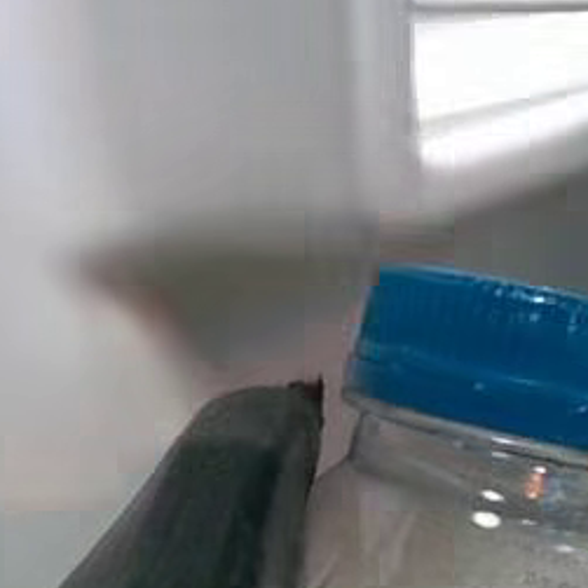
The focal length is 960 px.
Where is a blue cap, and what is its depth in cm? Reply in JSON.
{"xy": [537, 364], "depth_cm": 8.1}
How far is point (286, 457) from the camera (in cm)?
8.5
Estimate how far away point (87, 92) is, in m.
0.15
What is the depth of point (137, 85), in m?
0.15
